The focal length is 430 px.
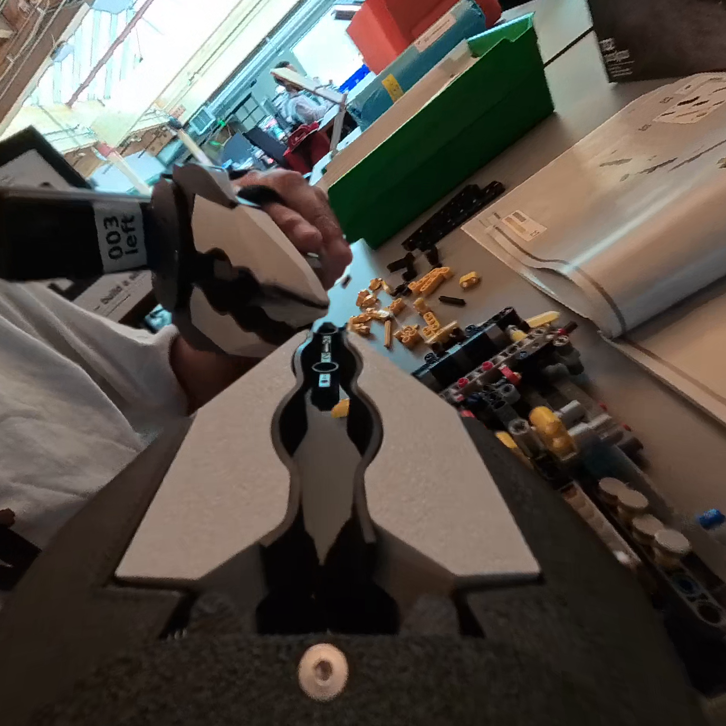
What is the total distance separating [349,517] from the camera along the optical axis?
0.262 metres

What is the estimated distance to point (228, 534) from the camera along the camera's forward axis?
0.220ft

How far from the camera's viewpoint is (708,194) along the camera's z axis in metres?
0.219

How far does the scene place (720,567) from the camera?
0.148 m

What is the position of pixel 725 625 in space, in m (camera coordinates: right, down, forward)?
(0.093, 0.068, 0.115)

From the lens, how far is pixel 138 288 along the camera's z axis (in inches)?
28.16

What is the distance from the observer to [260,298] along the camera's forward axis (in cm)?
20.1

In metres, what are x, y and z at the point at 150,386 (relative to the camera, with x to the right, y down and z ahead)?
(-0.247, 0.028, 0.469)

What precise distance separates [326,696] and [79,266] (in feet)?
0.812

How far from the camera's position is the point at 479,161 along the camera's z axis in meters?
0.551

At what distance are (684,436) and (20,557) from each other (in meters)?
0.390

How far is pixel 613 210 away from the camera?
0.314m

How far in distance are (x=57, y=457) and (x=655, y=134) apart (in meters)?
0.546

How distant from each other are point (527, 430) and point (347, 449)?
0.176 m

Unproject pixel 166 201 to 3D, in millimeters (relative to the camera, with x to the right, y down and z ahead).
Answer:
(-107, -86, 223)

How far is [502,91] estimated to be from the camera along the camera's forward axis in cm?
50.9
